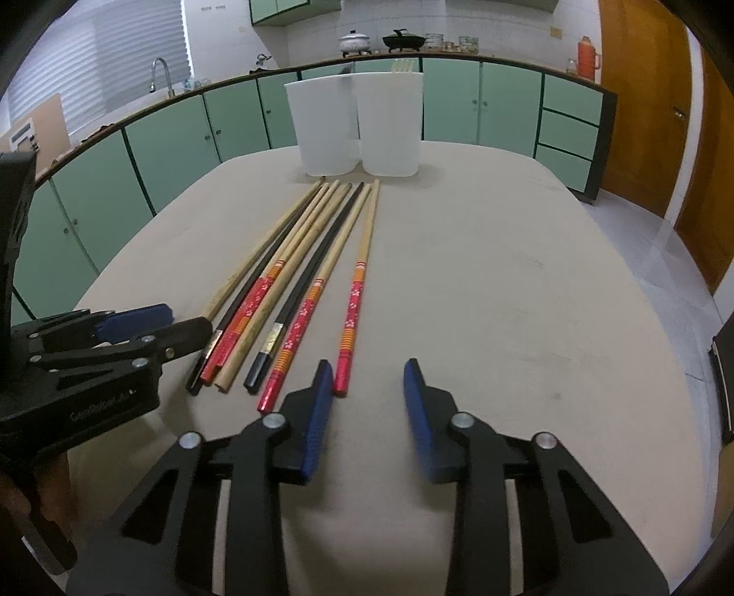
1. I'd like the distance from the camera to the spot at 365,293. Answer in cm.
16.7
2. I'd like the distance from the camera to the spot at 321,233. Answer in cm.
21.8
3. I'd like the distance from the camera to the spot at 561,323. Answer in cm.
13.8
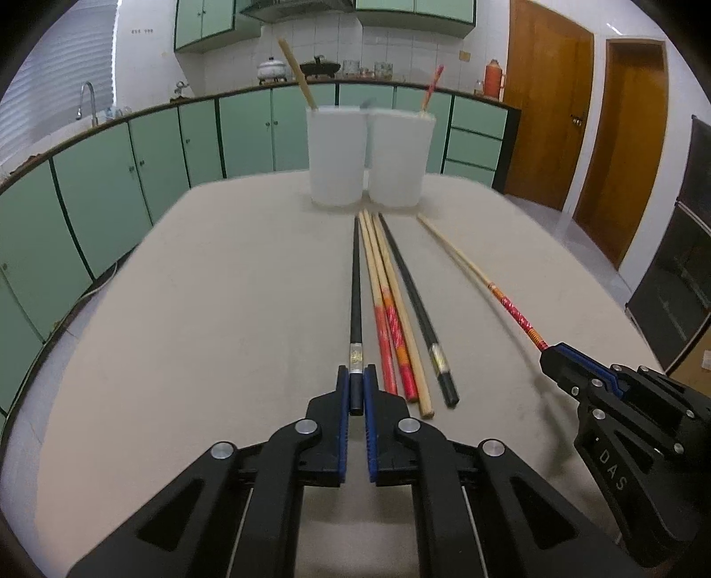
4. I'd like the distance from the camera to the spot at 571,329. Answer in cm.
18.3
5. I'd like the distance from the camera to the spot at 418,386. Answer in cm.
14.1
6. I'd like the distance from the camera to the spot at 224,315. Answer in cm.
17.9
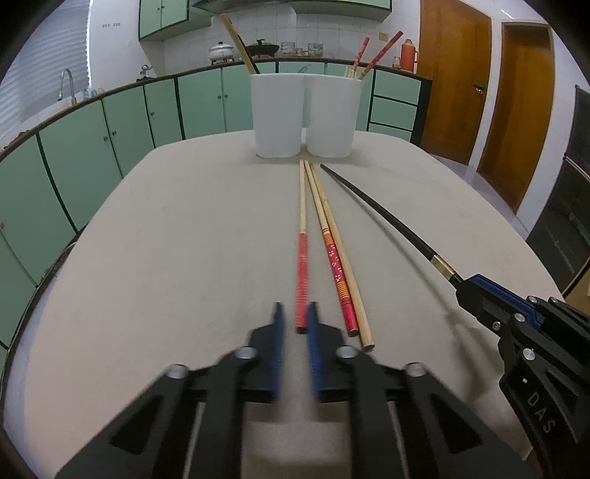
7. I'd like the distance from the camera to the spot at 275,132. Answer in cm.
26.9
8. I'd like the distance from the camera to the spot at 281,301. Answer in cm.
13.4
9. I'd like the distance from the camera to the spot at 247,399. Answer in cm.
6.5
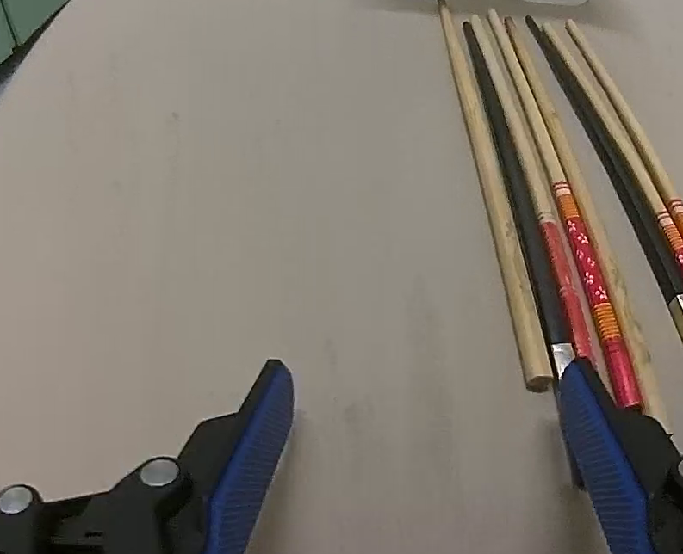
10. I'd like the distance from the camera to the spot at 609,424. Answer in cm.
8.7
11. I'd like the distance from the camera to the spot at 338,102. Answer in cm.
21.6
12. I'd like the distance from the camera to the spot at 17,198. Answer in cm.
19.3
